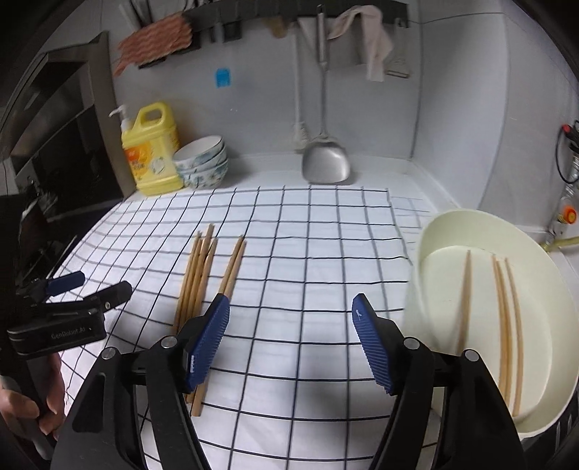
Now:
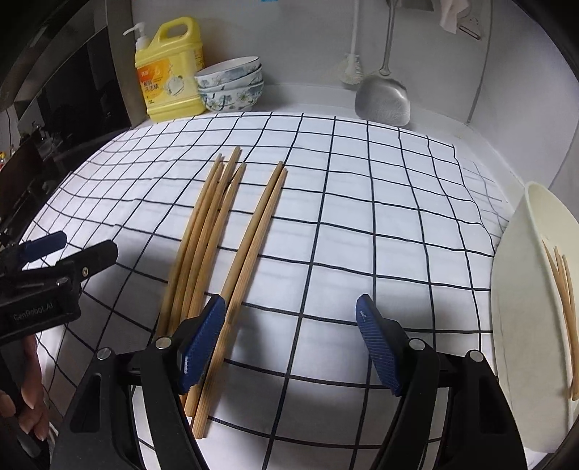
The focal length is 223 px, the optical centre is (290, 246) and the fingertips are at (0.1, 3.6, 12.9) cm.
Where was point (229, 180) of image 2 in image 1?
[207, 252]
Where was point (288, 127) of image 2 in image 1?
[248, 201]
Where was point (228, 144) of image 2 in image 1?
[204, 221]
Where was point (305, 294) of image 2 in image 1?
[256, 326]
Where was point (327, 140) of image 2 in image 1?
[277, 210]
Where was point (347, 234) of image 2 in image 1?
[285, 285]
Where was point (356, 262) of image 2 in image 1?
[290, 303]
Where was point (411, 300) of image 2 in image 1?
[330, 324]
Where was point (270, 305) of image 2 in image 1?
[236, 334]
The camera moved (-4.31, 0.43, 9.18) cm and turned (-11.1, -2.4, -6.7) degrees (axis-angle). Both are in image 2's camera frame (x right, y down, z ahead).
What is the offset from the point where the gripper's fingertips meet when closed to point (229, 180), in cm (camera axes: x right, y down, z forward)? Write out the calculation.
Match in image 1: (207, 252)
Lens distortion: too large to triangulate
Depth: about 21.8 cm
Right of the camera: about -6.3 cm
Down from the camera: about -6.9 cm
From the fingertips = (right, down, depth) - fingertips = (-6.3, -6.9, 21.8) - (0.1, 3.6, 12.9) = (-6.4, -10.5, 8.9) cm
Between the fingers? no
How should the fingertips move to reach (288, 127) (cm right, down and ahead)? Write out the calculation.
Match in image 1: (248, 201)
Lens distortion: too large to triangulate
Depth: about 27.6 cm
Right of the camera: about -0.2 cm
Down from the camera: about -16.5 cm
From the fingertips = (right, down, depth) - fingertips = (-0.2, -16.5, 27.6) - (0.1, 3.6, 12.9) = (-0.3, -20.1, 14.7) cm
Between the fingers? no
